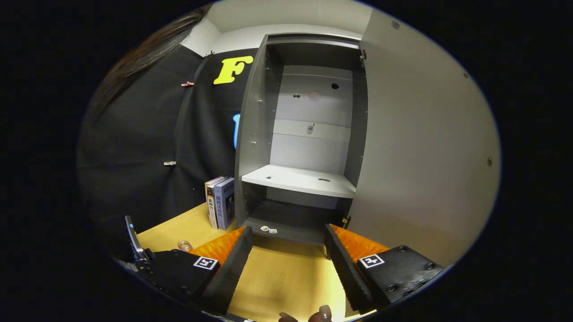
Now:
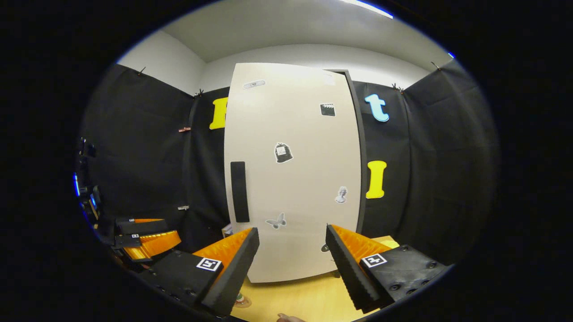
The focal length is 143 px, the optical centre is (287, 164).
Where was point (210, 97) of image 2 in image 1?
[219, 58]
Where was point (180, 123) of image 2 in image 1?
[184, 78]
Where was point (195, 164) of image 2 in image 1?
[191, 117]
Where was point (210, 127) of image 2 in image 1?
[214, 82]
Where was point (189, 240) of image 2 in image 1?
[170, 198]
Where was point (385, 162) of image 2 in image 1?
hidden
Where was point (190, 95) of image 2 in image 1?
[200, 55]
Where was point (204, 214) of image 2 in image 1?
[190, 172]
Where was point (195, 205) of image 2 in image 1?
[183, 161]
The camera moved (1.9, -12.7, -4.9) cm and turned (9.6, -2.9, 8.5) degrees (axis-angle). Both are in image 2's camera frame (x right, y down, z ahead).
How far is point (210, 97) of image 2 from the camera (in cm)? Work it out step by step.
Match in image 1: (219, 58)
Lens distortion: too large to triangulate
Depth by eye ~ 93.6 cm
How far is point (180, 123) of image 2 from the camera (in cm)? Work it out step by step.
Match in image 1: (184, 78)
Lens distortion: too large to triangulate
Depth by eye ~ 84.3 cm
